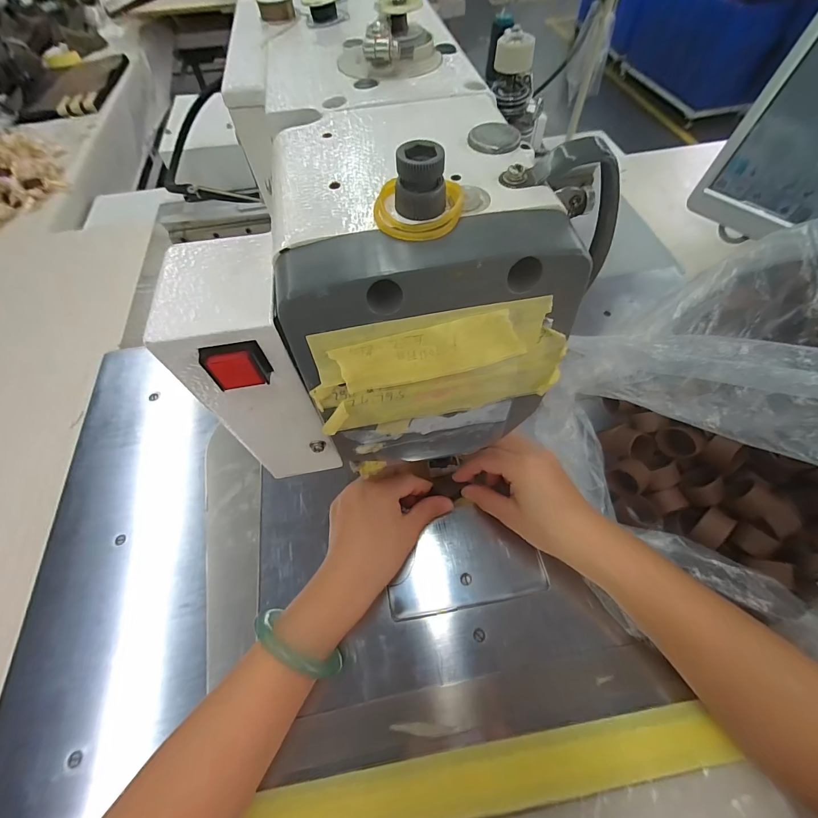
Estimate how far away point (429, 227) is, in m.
0.124
